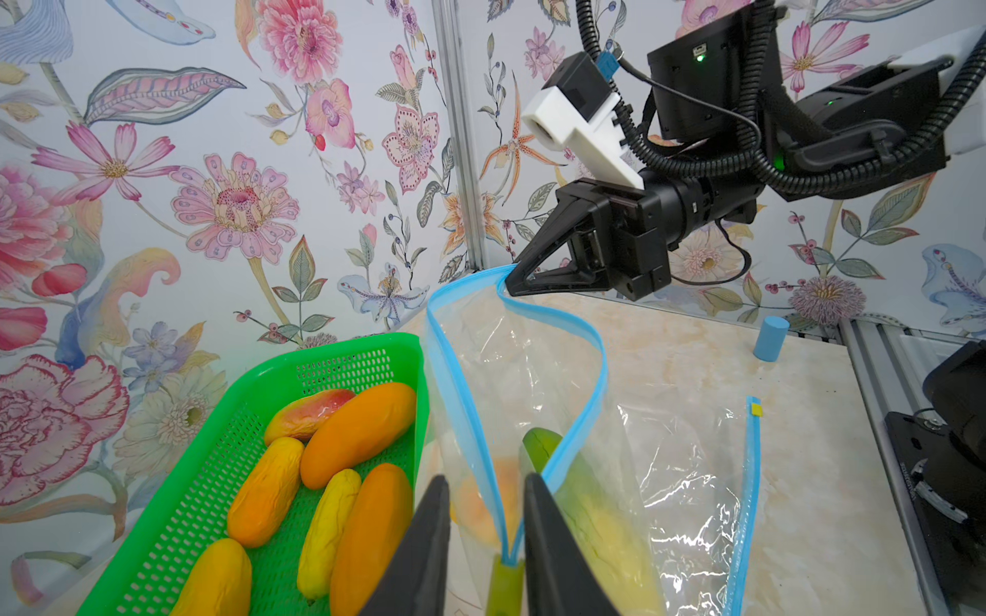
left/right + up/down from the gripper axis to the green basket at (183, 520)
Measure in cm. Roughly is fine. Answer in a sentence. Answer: Shift 29 cm to the left and 24 cm down.
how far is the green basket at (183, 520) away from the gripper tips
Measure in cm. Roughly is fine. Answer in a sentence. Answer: I estimate 41 cm.
